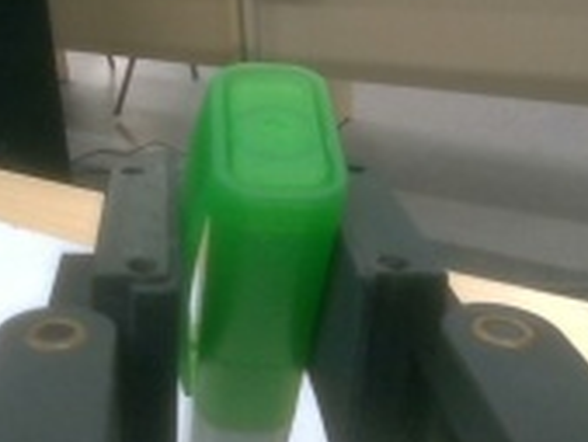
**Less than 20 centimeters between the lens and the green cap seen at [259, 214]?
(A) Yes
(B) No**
A

